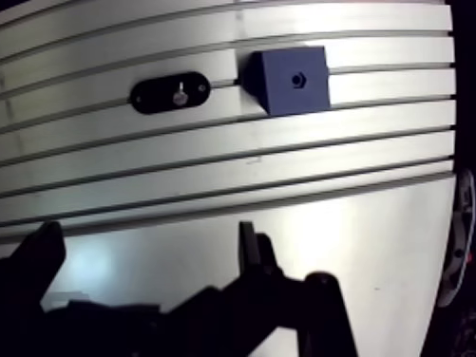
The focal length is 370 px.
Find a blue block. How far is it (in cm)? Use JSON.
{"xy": [285, 74], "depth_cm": 39.1}
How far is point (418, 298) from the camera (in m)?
0.593
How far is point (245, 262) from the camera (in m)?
0.135
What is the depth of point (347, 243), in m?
0.543
